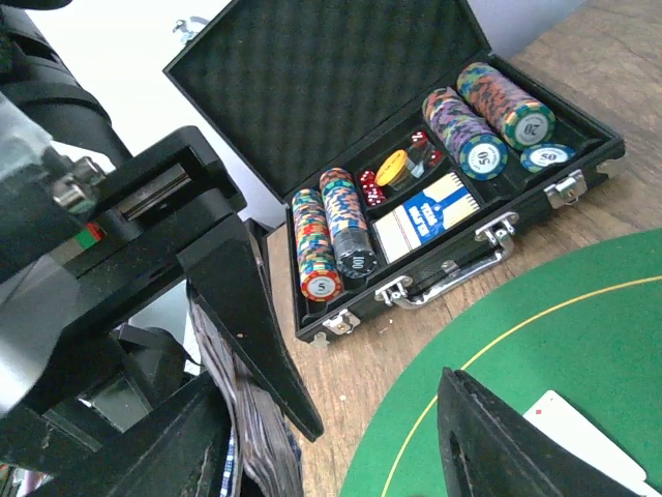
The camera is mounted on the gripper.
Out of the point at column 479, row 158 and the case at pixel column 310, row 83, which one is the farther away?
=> It's the case at pixel column 310, row 83.
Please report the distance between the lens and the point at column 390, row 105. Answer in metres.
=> It's roughly 0.469 m from the lens.
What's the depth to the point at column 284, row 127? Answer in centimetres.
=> Around 48.1 cm.
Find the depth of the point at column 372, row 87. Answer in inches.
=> Approximately 18.1 in.
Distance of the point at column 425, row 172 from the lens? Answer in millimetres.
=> Roughly 406 mm.
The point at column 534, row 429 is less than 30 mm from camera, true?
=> no
